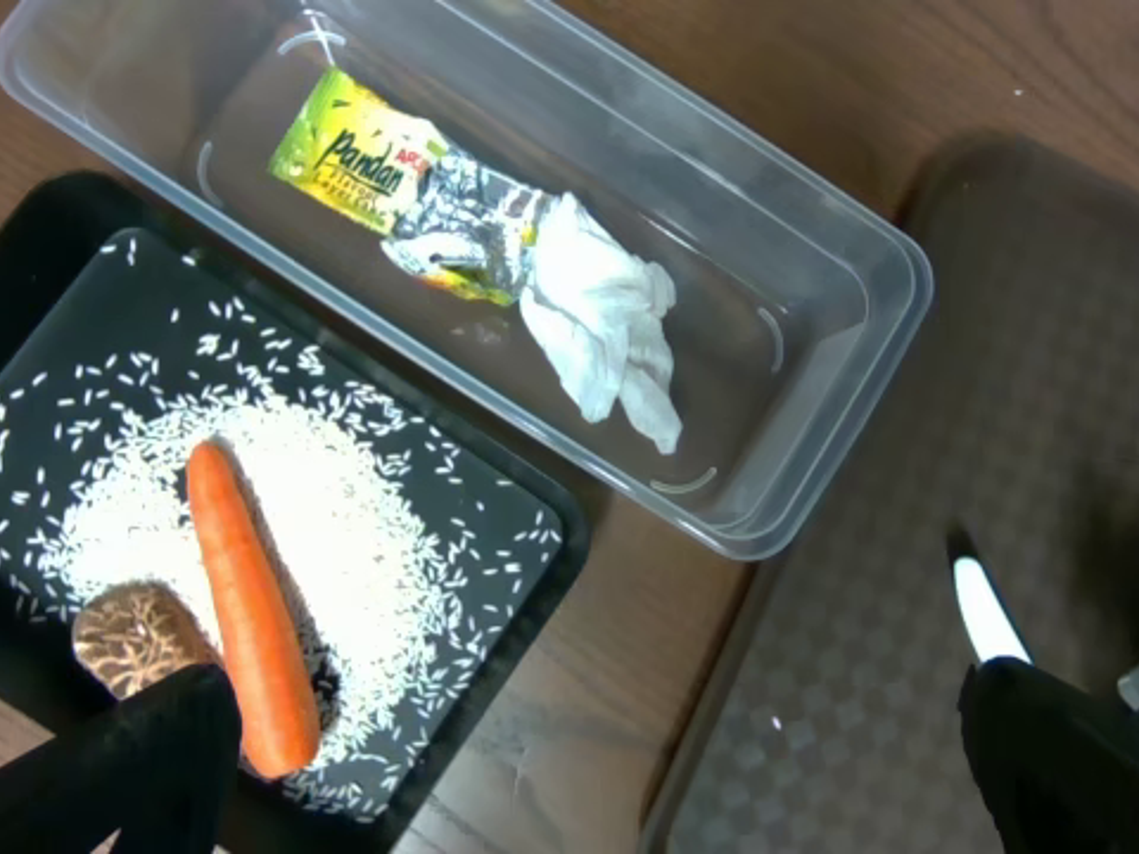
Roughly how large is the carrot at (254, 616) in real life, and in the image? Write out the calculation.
Physical size ≈ 14.1 cm
Edges: (217, 444), (289, 771)
Size in the image = √((289 − 217)² + (771 − 444)²) = 335 px
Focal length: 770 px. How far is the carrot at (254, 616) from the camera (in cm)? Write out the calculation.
Distance = focal length × physical size ÷ size in the image = 770 × 14.1 ÷ 335 = 32.4 cm
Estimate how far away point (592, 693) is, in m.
0.344
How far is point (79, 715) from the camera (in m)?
0.319
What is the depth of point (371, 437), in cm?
34.7
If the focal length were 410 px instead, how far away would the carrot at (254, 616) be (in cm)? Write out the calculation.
Distance = focal length × physical size ÷ size in the image = 410 × 14.1 ÷ 335 = 17.3 cm
